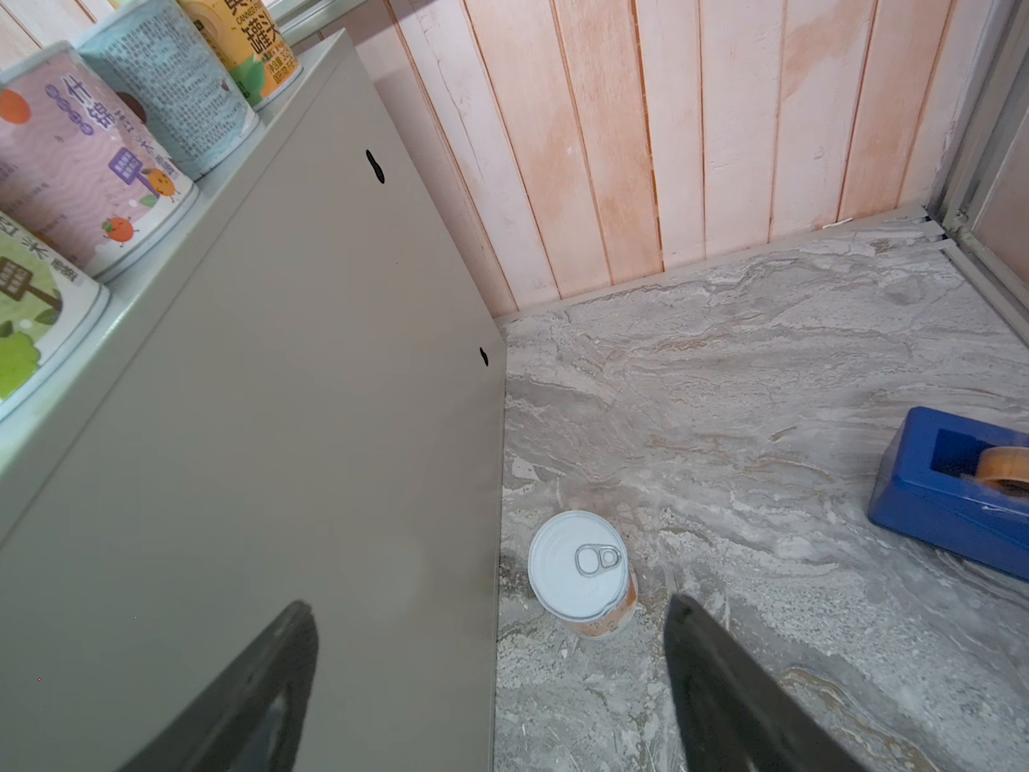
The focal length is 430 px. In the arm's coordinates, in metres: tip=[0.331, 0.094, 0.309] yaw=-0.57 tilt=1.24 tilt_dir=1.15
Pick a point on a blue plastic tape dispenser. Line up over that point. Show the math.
Blue plastic tape dispenser: at (985, 510)
Spot straight below the gripper: (653, 740)
Gap right in the image ~ 0.216 m
Gap up in the image ~ 0.085 m
Image right, in the arm's axes = (cos(yaw), sin(yaw)) = (cos(-0.57), sin(-0.57)) = (0.842, -0.540)
Image up, in the arm's axes = (-sin(yaw), cos(yaw)) = (0.540, 0.842)
Move = gap right * image right + gap up * image up = 0.216 * (0.842, -0.540) + 0.085 * (0.540, 0.842) = (0.228, -0.045) m
Goal = tip + move = (0.331, 0.094) + (0.228, -0.045) = (0.559, 0.049) m
Distance to move = sqrt(0.228**2 + (-0.045)**2) = 0.232 m
Lined up already (within 0.02 m)? 0.232 >= 0.02, so no
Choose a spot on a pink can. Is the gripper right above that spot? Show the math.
Pink can: at (38, 137)
Spot straight below the gripper: (653, 740)
Gap right in the image ~ -0.126 m
Gap up in the image ~ 0.140 m
Image right, in the arm's axes = (cos(yaw), sin(yaw)) = (cos(-0.57), sin(-0.57)) = (0.842, -0.540)
Image up, in the arm's axes = (-sin(yaw), cos(yaw)) = (0.540, 0.842)
Move = gap right * image right + gap up * image up = -0.126 * (0.842, -0.540) + 0.140 * (0.540, 0.842) = (-0.030, 0.186) m
Goal = tip + move = (0.331, 0.094) + (-0.030, 0.186) = (0.301, 0.280) m
Distance to move = sqrt((-0.030)**2 + 0.186**2) = 0.188 m
Lined up (within 0.02 m)? 0.188 >= 0.02, so no
